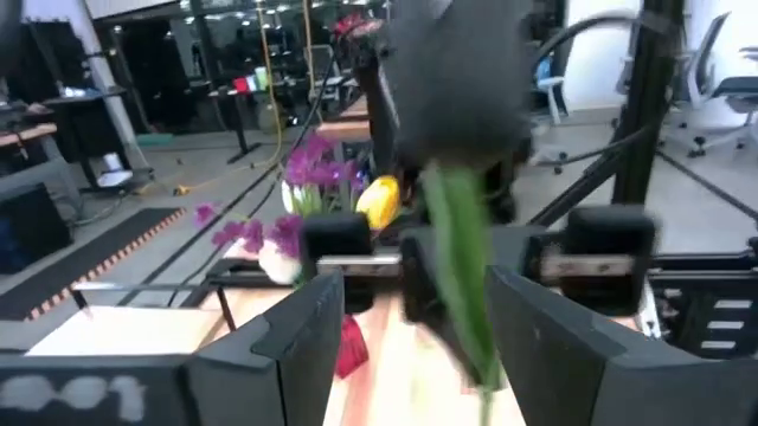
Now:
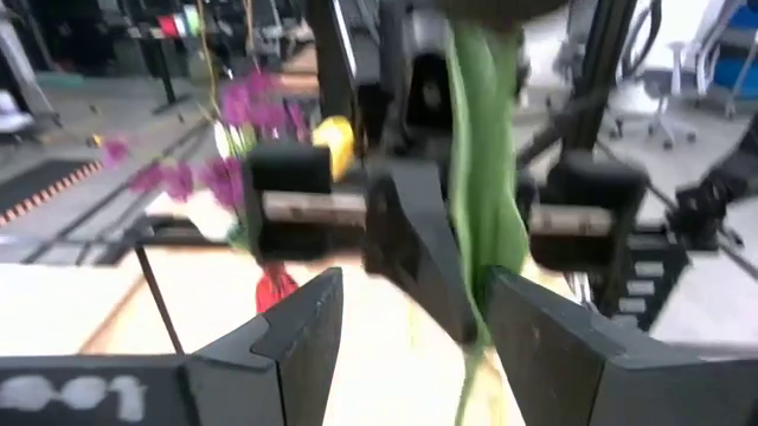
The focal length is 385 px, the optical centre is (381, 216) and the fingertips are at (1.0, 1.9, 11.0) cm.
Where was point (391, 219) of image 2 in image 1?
[420, 274]
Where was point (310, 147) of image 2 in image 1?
[353, 216]
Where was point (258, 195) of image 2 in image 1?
[315, 255]
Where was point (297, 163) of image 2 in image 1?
[342, 231]
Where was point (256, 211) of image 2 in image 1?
[310, 267]
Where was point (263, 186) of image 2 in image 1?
[318, 247]
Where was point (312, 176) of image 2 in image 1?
[355, 241]
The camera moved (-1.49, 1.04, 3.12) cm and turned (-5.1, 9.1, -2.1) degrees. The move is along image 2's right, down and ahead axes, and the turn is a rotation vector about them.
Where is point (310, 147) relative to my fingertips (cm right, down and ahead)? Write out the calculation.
Same point in image 1: (353, 216)
Lens distortion: small
With the camera's turn undone = (353, 216) rotated by (5.1, -9.1, 2.1) degrees = (291, 179)
Shift in y = 179 − 147 = 32 px
Pixels from centre = 179 − 216 = -37 px
Depth = (focal length × move down − pixels from centre × move ahead) / shift = (385 × 1.04 − (-37) × 3.12) / 32 = (400.4 − (-115.44)) / 32 = 515.84 / 32 = 16.1 cm
Right of the camera = (x − centre x) × depth / focal length = (310 − 381) × 16.1 / 385 = -3.0 cm
Down from the camera = (y − centre y) × depth / focal length = (147 − 216) × 16.1 / 385 = -2.9 cm
Offset = (right, down, depth) − fingertips = (-3.0, -2.9, 16.1) − (1.0, 1.9, 11.0) = (-4.0, -4.8, 5.1) cm
Is that point where the fingertips would close? no
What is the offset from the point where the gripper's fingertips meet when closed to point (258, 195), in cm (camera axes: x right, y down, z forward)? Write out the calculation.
Same point in image 1: (315, 255)
Lens distortion: small
With the camera's turn undone = (315, 255) rotated by (5.1, -9.1, 2.1) degrees = (249, 218)
Shift in y = 218 − 195 = 23 px
Pixels from centre = 218 − 216 = 2 px
Depth = (focal length × move down − pixels from centre × move ahead) / shift = (385 × 1.04 − 2 × 3.12) / 23 = (400.4 − 6.24) / 23 = 394.16 / 23 = 17.1 cm
Right of the camera = (x − centre x) × depth / focal length = (258 − 381) × 17.1 / 385 = -5.5 cm
Down from the camera = (y − centre y) × depth / focal length = (195 − 216) × 17.1 / 385 = -0.9 cm
Offset = (right, down, depth) − fingertips = (-5.5, -0.9, 17.1) − (1.0, 1.9, 11.0) = (-6.5, -2.8, 6.1) cm
Is that point where the fingertips would close? no
